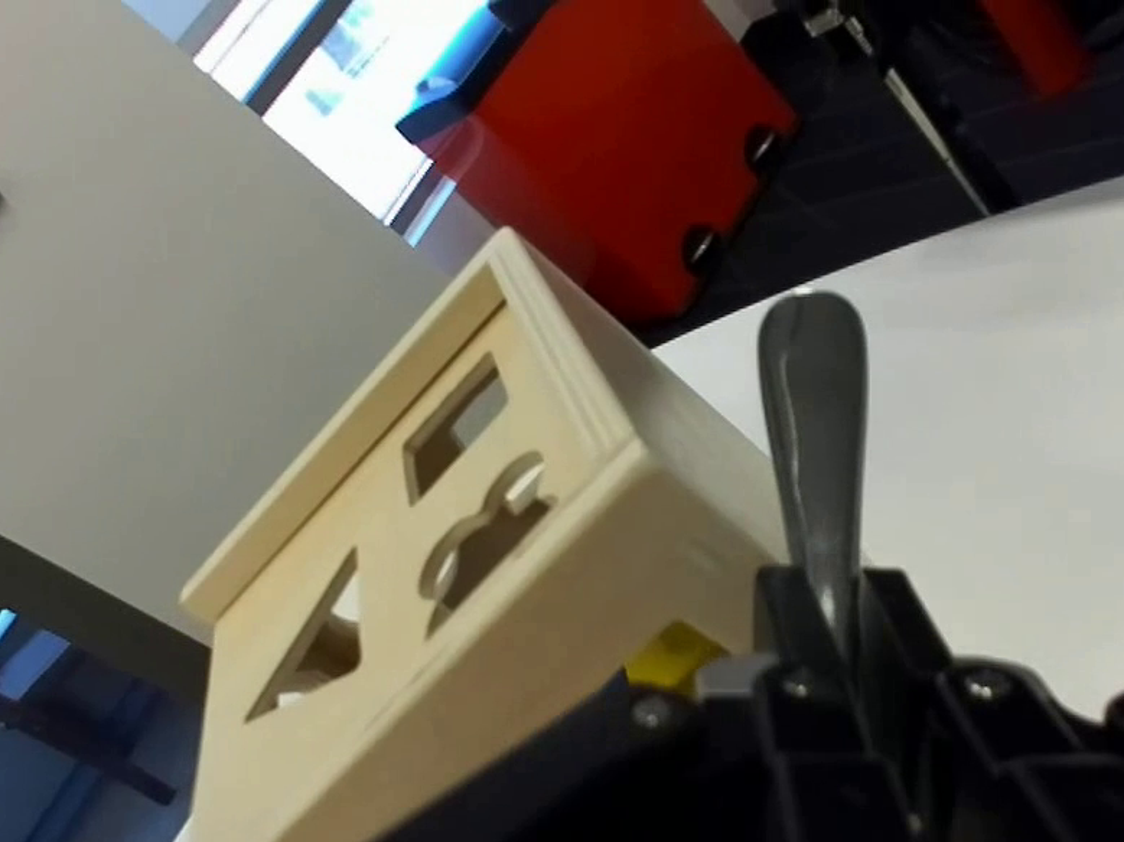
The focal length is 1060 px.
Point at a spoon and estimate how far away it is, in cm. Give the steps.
Pixel: (821, 417)
Endpoints: (775, 474), (863, 474)
Apparent span = 863 - 775 = 88 px
Real span ≈ 1.4 cm
Depth = focal length * real span / apparent span = 1060 * 1.4 / 88 = 16.9 cm
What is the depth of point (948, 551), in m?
0.295
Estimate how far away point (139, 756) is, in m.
2.561
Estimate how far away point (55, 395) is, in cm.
140.7
